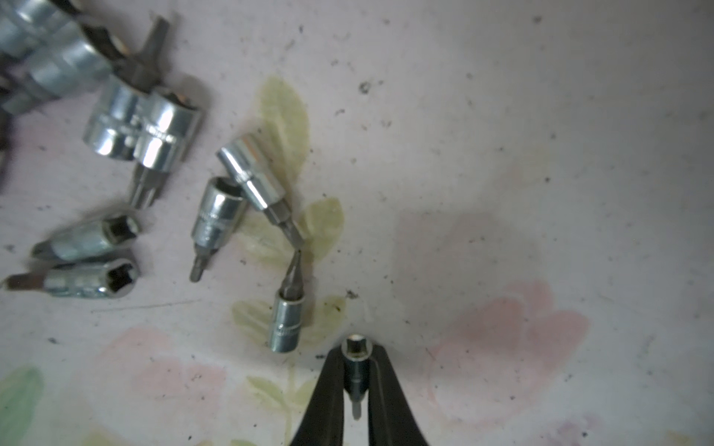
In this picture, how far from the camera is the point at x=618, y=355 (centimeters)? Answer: 9.6 centimeters.
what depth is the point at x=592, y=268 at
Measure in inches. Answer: 3.3 inches.
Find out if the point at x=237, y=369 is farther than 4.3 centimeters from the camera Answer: Yes.
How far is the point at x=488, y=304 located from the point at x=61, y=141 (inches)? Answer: 5.5 inches.
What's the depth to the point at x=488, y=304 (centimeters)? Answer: 8.9 centimeters.
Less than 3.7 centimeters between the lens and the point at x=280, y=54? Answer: No.
